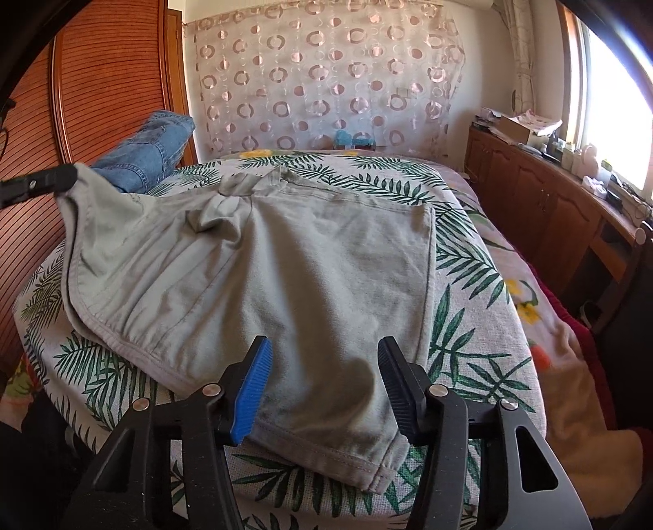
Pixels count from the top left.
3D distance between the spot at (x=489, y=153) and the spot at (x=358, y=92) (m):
1.09
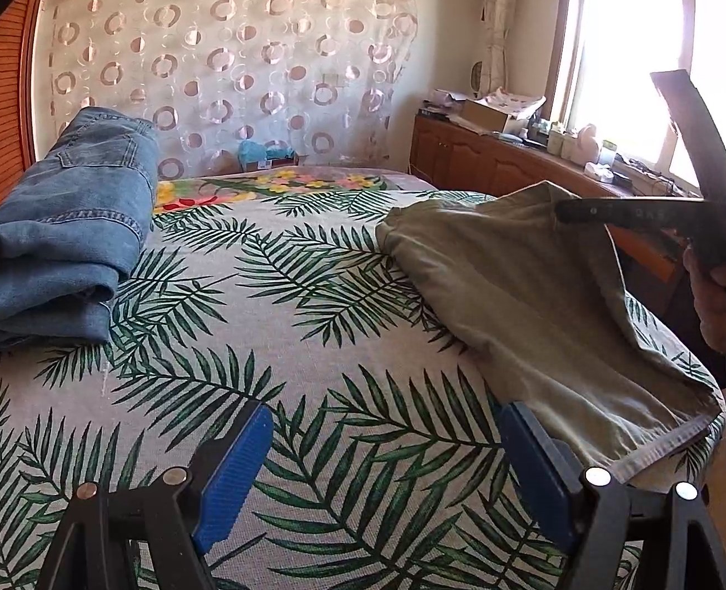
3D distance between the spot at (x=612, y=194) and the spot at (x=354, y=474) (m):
1.41
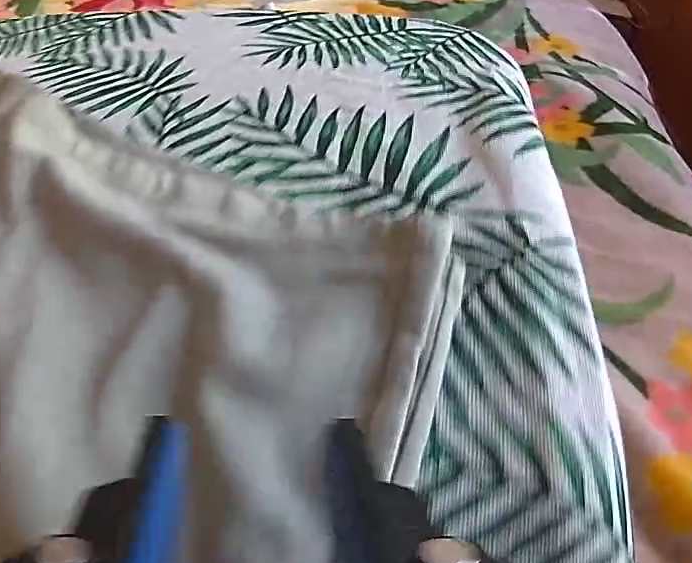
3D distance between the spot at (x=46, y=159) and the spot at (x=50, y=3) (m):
0.99
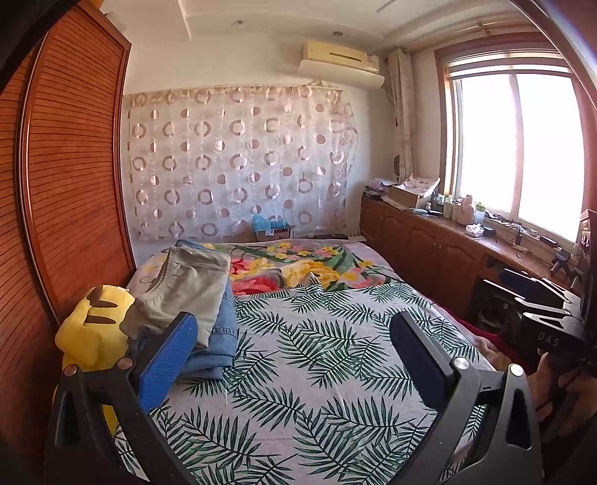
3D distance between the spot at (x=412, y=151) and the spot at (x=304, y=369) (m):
2.26
